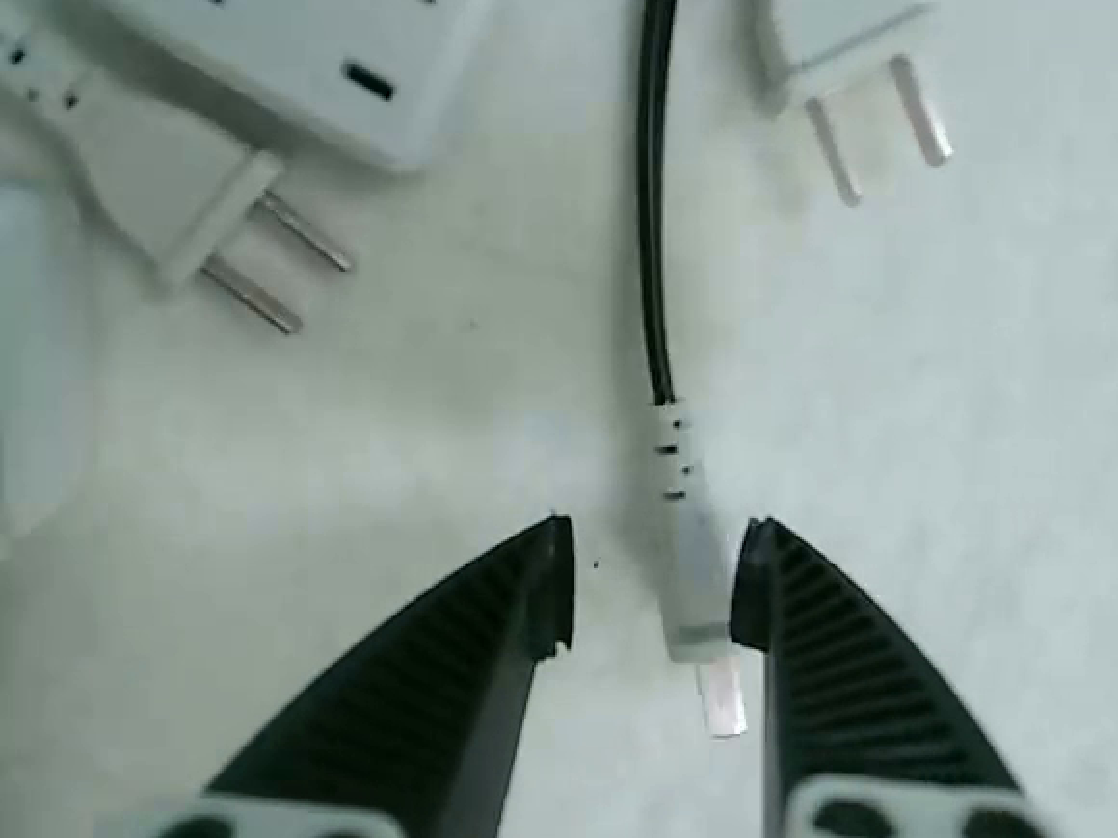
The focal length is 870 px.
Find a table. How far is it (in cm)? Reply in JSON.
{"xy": [1003, 463], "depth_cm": 14.7}
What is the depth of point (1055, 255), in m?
0.14
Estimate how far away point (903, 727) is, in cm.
9.0
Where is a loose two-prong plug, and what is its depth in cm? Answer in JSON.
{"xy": [689, 557], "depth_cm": 14.5}
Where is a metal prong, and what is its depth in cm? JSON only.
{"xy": [716, 706], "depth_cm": 15.2}
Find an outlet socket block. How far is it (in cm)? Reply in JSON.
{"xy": [320, 35], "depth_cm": 10.6}
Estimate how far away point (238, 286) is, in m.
0.13
